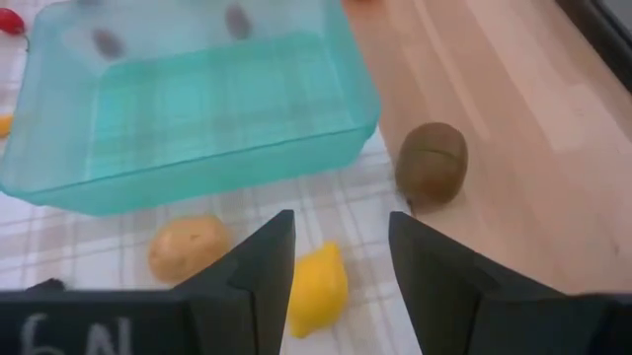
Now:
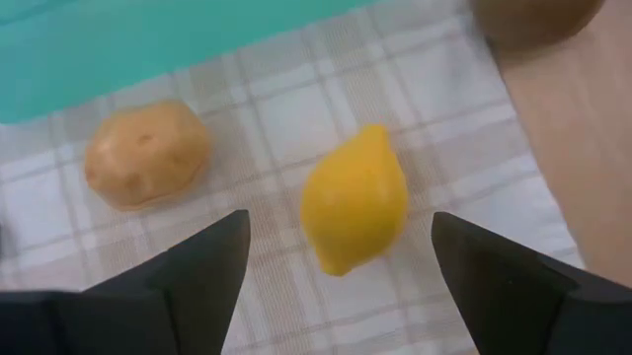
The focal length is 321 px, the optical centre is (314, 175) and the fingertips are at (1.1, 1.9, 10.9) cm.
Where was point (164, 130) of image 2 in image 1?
[206, 233]
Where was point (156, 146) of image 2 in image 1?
[200, 242]
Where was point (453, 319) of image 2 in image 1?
out of view
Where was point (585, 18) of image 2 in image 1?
[454, 192]
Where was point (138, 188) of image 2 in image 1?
[182, 267]
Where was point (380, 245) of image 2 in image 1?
[326, 316]
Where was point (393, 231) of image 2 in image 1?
[337, 311]
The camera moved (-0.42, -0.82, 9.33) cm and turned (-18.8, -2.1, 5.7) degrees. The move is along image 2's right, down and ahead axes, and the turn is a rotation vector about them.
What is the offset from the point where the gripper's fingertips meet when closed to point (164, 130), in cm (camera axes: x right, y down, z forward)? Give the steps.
Match in image 1: (206, 233)
Lens distortion: small
Without the rotation = (206, 233) rotated by (18.8, 2.1, -5.7) degrees = (221, 137)
Parallax in x = 221 - 164 = 57 px
Pixels from centre = 221 - 314 = -93 px
Depth = (focal length · move right - pixels from centre · move ahead) / parallax = (321 · (-0.42) - (-93) · 9.33) / 57 = (-134.82 - (-867.69)) / 57 = 732.87 / 57 = 12.9 cm
Right of the camera = (x - centre x) · depth / focal length = (164 - 314) · 12.9 / 321 = -6.0 cm
Down from the camera = (y - centre y) · depth / focal length = (130 - 175) · 12.9 / 321 = -1.8 cm
From the fingertips = (right, down, depth) - fingertips = (-6.0, -1.8, 12.9) - (1.1, 1.9, 10.9) = (-7.1, -3.7, 2.0) cm
Between the fingers? no
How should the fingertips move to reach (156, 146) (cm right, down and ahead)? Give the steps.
Match in image 1: (200, 242)
Lens distortion: small
Without the rotation = (200, 242) rotated by (18.8, 2.1, -5.7) degrees = (217, 146)
Parallax in x = 217 - 156 = 61 px
Pixels from centre = 217 - 314 = -97 px
Depth = (focal length · move right - pixels from centre · move ahead) / parallax = (321 · (-0.42) - (-97) · 9.33) / 61 = (-134.82 - (-905.01)) / 61 = 770.19 / 61 = 12.6 cm
Right of the camera = (x - centre x) · depth / focal length = (156 - 314) · 12.6 / 321 = -6.2 cm
Down from the camera = (y - centre y) · depth / focal length = (146 - 175) · 12.6 / 321 = -1.1 cm
From the fingertips = (right, down, depth) - fingertips = (-6.2, -1.1, 12.6) - (1.1, 1.9, 10.9) = (-7.3, -3.0, 1.7) cm
Between the fingers? no
